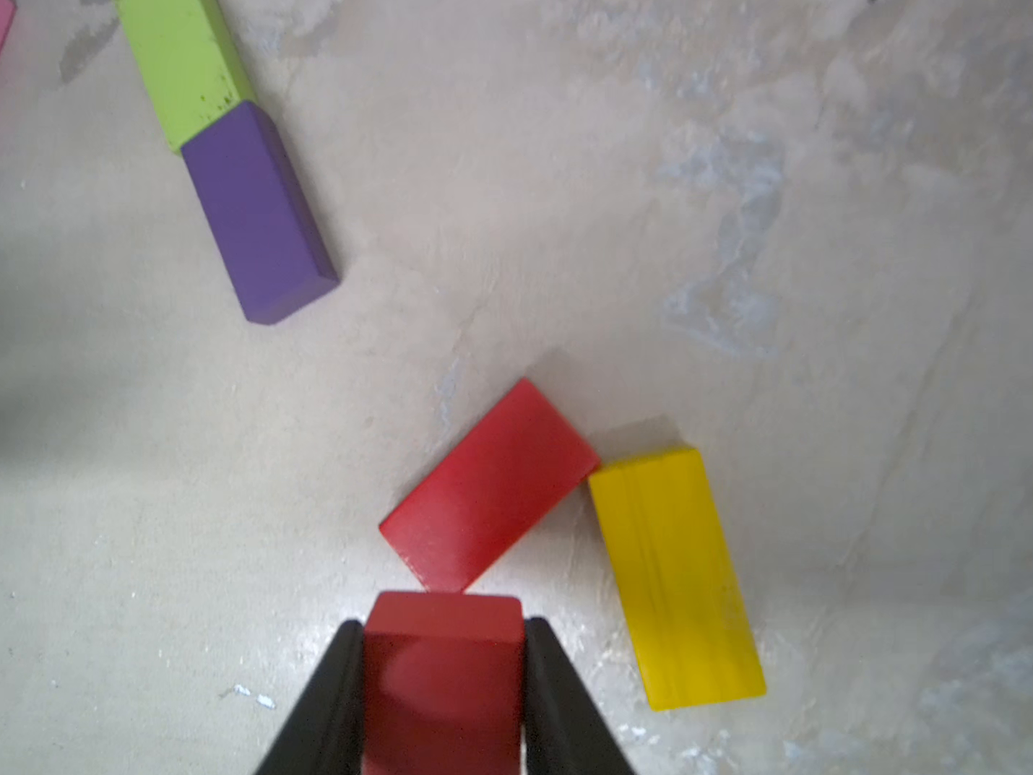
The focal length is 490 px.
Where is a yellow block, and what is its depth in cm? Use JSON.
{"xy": [678, 577], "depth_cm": 12.7}
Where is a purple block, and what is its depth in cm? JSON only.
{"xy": [256, 211], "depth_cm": 15.5}
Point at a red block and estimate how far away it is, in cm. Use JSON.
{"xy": [438, 690], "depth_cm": 8.5}
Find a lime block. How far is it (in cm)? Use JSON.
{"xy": [180, 60], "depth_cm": 16.2}
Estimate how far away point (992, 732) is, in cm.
12.2
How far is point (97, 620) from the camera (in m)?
0.185
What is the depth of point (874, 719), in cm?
12.8
